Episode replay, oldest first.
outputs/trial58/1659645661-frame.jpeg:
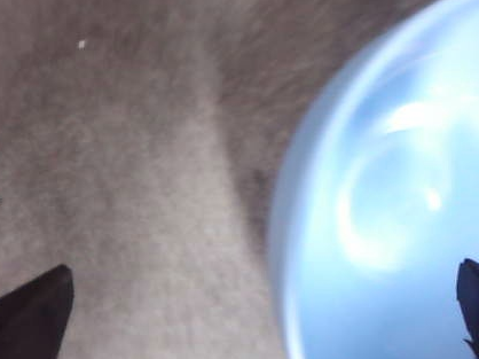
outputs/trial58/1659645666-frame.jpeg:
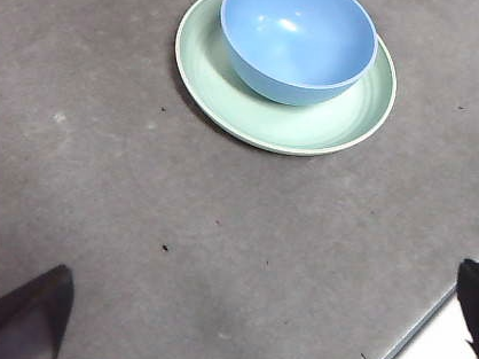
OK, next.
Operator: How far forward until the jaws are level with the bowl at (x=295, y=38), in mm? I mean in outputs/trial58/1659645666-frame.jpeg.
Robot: 396 millimeters in the pointing direction.
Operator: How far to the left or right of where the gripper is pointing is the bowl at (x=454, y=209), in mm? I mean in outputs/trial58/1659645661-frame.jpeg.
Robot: My estimate is 61 millimeters to the right.
